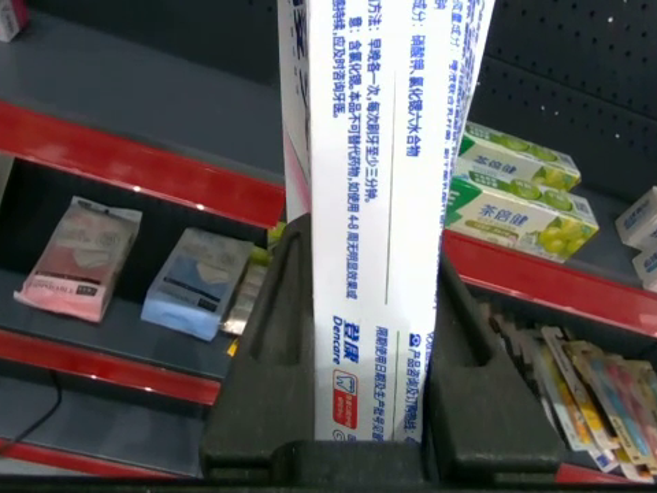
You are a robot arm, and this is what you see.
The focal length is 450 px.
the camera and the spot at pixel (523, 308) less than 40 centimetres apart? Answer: no
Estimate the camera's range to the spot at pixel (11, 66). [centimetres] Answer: 36.5
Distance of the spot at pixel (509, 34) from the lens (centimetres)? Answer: 57.8
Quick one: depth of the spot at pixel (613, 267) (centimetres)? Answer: 43.9
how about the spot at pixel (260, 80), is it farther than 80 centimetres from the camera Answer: no
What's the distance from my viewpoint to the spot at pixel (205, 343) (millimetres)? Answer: 705
